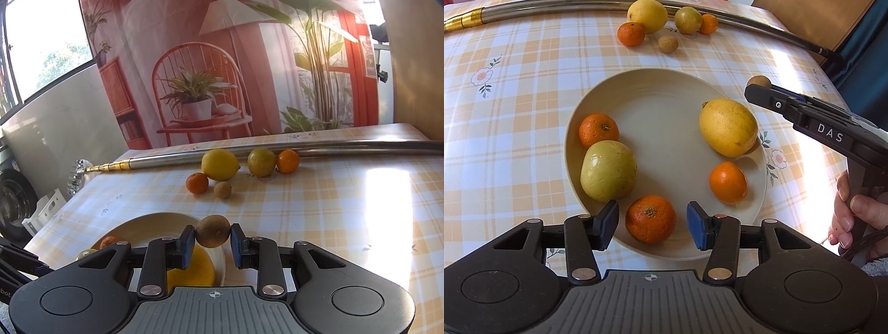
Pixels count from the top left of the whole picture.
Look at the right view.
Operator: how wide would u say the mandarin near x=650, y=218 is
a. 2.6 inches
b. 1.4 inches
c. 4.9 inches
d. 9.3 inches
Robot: b. 1.4 inches
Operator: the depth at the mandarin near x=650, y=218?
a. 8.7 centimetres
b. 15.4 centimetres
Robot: b. 15.4 centimetres
